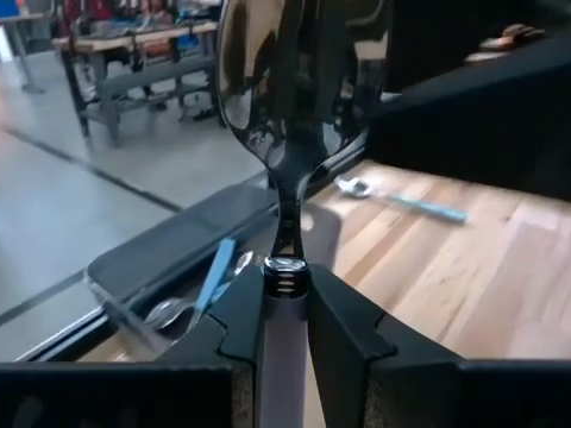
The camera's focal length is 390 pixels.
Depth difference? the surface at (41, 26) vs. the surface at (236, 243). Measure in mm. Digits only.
4087
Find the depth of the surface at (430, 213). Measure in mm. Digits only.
512
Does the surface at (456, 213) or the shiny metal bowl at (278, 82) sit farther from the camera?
surface at (456, 213)
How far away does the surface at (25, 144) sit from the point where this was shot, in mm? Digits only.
3405
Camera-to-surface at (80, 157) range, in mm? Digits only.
3083
